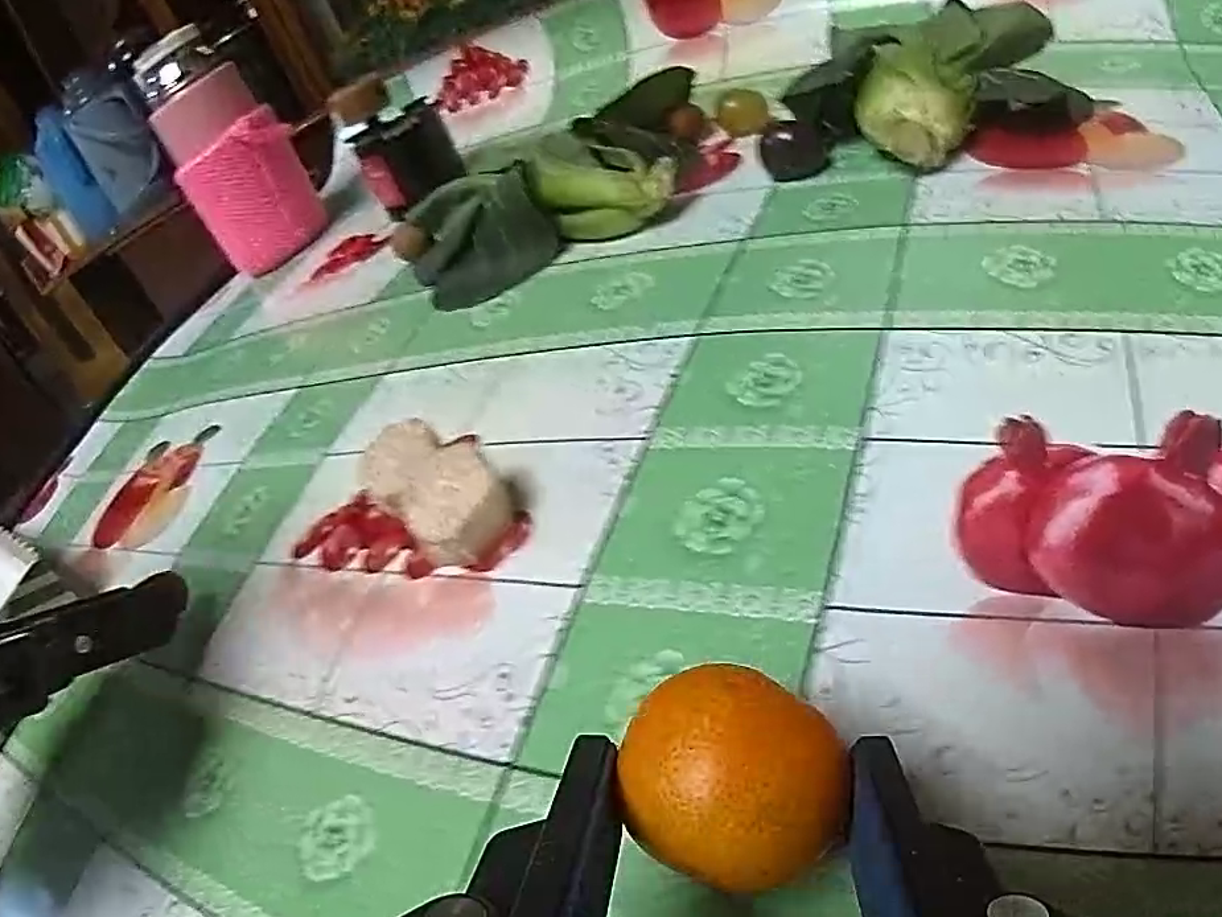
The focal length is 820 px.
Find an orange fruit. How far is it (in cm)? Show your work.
Pixel: (736, 776)
Endpoints: (634, 715), (828, 845)
Span in the image = sqrt((828 - 634)^2 + (845 - 715)^2) = 234 px
True span ≈ 3.3 cm
Depth = focal length * true span / span in the image = 820 * 3.3 / 234 = 11.6 cm
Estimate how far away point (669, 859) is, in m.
0.11
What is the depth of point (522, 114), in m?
0.49
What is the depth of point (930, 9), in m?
0.38
